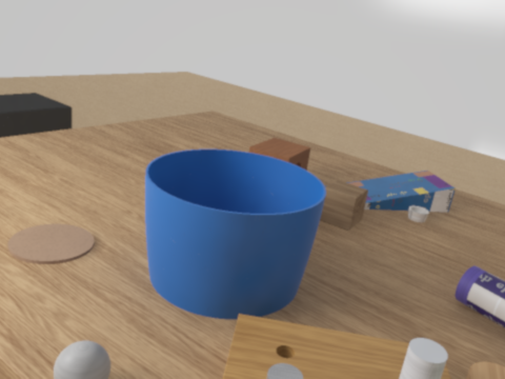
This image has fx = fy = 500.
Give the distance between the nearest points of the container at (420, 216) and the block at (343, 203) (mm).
89
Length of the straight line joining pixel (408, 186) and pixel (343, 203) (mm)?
195
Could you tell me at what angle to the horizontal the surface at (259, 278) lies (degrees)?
84
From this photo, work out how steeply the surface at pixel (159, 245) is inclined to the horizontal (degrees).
85
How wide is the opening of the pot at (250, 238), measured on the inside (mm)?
182
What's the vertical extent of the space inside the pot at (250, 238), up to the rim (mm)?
109
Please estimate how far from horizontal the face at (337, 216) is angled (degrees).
90
